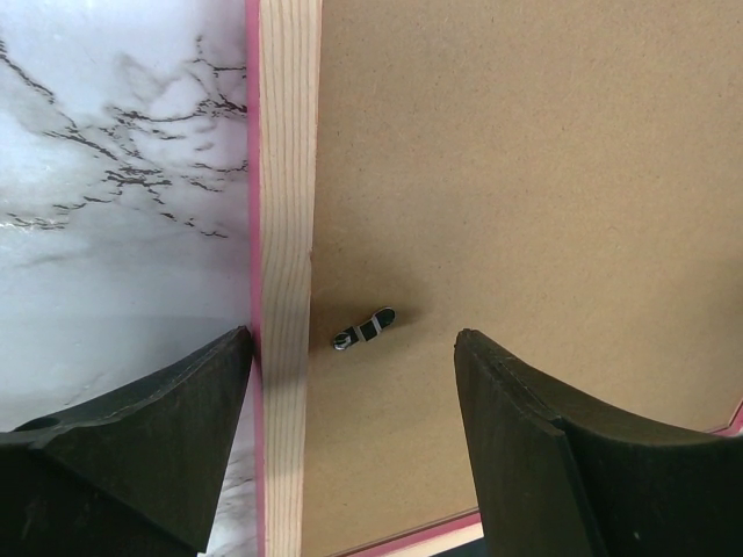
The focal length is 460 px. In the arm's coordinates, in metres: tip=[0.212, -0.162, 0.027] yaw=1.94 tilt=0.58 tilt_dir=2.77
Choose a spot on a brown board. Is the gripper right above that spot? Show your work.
Brown board: pixel (529, 159)
Going straight down, the gripper lands at: (340, 320)
Gap right in the picture ≈ 0.073 m
Gap up in the picture ≈ 0.051 m
Picture right, in the arm's axes = (cos(yaw), sin(yaw)) = (cos(1.94), sin(1.94)) = (-0.361, 0.933)
Picture up, in the arm's axes = (-sin(yaw), cos(yaw)) = (-0.933, -0.361)
Move = gap right * picture right + gap up * picture up = 0.073 * (-0.361, 0.933) + 0.051 * (-0.933, -0.361) = (-0.074, 0.050) m
New position = tip + move = (0.212, -0.162) + (-0.074, 0.050) = (0.138, -0.112) m
Distance to move = sqrt((-0.074)^2 + 0.050^2) = 0.089 m
Lined up (within 0.02 m)? 0.089 >= 0.02, so no
